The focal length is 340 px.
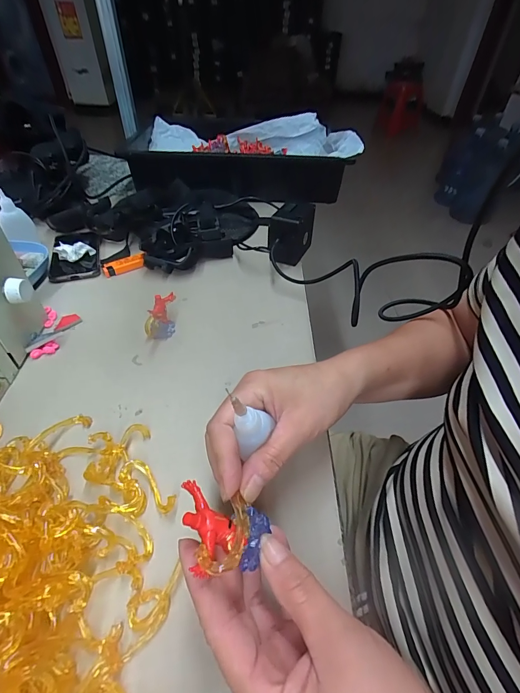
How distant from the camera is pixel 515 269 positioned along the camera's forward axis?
8.95 inches

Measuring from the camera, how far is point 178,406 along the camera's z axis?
0.343 m

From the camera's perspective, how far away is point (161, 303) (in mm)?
392

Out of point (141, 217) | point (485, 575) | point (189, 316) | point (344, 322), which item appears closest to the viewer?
point (485, 575)

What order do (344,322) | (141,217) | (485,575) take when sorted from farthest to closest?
(344,322), (141,217), (485,575)

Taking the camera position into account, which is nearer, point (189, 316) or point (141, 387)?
point (141, 387)

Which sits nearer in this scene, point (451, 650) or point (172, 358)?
point (451, 650)

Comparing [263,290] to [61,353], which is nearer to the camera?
[61,353]

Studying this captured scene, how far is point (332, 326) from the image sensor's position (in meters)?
1.349

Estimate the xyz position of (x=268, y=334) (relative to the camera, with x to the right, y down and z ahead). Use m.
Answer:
(0.010, -0.015, 0.423)

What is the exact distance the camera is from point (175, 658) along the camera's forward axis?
8.18 inches

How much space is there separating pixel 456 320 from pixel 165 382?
30.5 cm

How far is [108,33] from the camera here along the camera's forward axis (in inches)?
29.68

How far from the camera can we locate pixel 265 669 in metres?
0.152

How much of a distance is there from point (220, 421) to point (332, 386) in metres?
0.087

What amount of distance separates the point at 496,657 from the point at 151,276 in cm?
51.8

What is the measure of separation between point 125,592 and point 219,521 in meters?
0.105

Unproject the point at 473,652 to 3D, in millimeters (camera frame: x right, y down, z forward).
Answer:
(134, 193, 215)

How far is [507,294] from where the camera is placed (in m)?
0.235

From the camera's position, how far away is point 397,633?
0.867 ft

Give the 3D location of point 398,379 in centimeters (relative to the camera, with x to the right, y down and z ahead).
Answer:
(12.5, 3.0, 31.0)

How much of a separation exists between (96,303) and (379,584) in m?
0.444

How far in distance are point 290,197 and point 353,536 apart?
0.603 m
